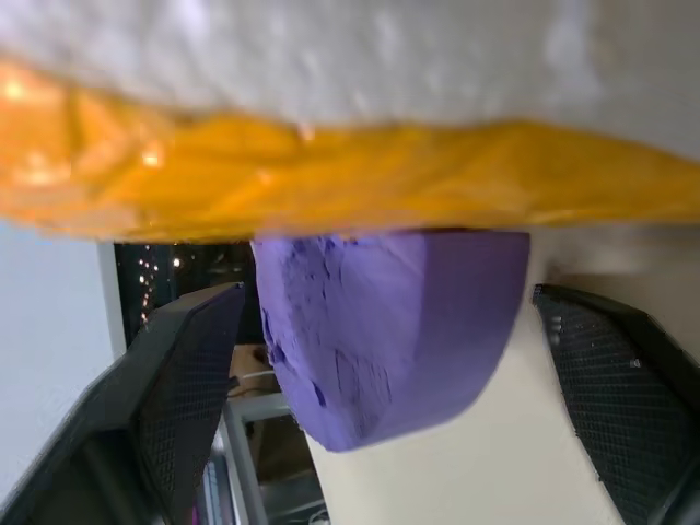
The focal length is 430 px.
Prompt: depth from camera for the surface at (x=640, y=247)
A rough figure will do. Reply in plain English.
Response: About 9 cm.

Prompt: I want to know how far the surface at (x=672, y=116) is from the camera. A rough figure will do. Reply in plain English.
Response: Depth: 5 cm.

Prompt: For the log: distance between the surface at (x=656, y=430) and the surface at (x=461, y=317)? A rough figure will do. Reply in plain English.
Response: Somewhere around 4 cm.

